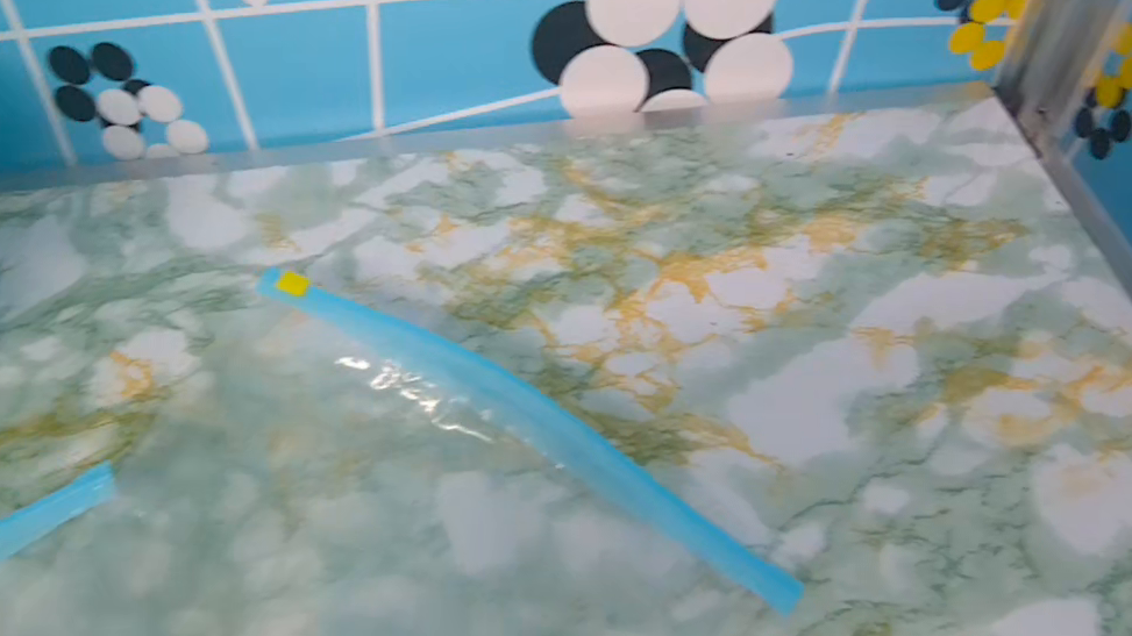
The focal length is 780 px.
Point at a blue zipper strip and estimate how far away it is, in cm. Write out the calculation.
Position in the image: (548, 424)
Endpoints: (288, 272), (801, 589)
Size in the image = sqrt((801 - 288)^2 + (589 - 272)^2) = 603 px
True size ≈ 27.7 cm
Distance = focal length * true size / size in the image = 780 * 27.7 / 603 = 35.8 cm
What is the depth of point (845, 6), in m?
0.465
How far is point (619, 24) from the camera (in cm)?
46.2
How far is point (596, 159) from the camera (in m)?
0.452
